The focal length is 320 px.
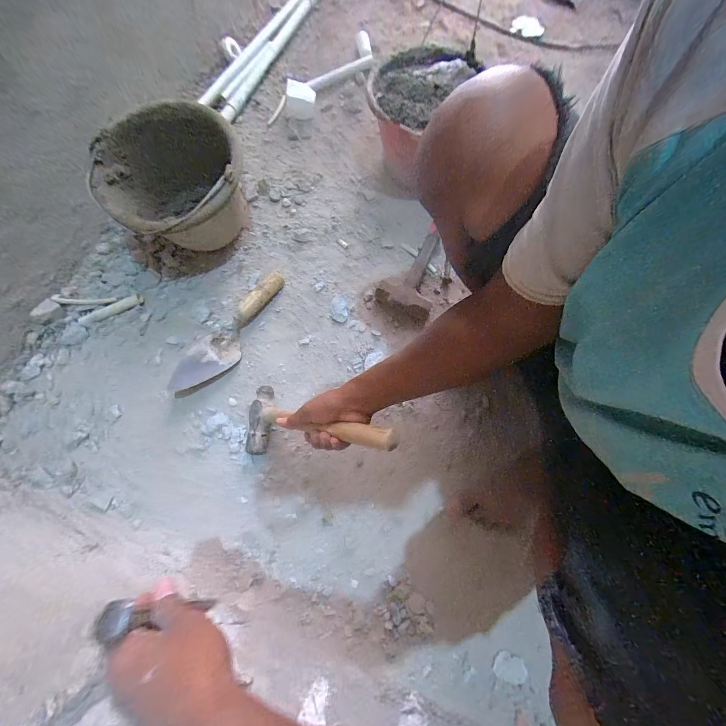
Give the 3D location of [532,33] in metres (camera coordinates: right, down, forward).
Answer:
(0.437, -0.850, 0.813)

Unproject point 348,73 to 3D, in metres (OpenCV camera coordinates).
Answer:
(-0.037, -0.707, 0.769)

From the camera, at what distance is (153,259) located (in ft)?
2.218

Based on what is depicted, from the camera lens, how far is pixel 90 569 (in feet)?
1.423

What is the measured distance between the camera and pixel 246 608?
20.06 inches

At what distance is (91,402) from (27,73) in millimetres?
542

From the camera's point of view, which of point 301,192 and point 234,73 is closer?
point 301,192

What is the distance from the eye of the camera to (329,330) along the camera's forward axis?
631mm

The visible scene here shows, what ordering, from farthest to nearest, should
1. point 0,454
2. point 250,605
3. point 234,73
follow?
point 234,73 > point 0,454 > point 250,605

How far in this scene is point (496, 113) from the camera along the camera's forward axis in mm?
288

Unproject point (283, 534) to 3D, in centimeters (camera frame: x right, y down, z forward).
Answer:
(-13.8, 29.9, 54.9)

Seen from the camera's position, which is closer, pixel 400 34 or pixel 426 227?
pixel 426 227

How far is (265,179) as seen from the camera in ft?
2.398

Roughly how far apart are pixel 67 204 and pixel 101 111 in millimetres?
193

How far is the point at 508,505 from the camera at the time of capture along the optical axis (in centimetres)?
53.7

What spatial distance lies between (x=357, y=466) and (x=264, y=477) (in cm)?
16.9

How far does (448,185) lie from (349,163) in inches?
19.51

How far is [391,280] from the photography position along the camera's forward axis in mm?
625

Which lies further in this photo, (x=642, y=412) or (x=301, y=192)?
(x=301, y=192)

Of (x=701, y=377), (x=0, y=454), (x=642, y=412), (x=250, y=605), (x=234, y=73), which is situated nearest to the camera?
(x=701, y=377)

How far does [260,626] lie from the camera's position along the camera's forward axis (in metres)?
0.468

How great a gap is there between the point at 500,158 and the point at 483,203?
0.139 ft

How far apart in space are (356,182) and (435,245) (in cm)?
24.9
